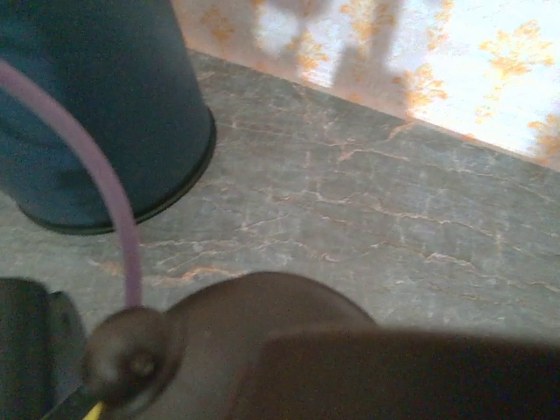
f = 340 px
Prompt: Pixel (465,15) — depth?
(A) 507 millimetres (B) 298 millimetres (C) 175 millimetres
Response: (B) 298 millimetres

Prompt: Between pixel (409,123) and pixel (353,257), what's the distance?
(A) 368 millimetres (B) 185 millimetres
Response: (B) 185 millimetres

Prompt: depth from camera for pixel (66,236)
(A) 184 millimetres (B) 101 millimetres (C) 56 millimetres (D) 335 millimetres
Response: (D) 335 millimetres

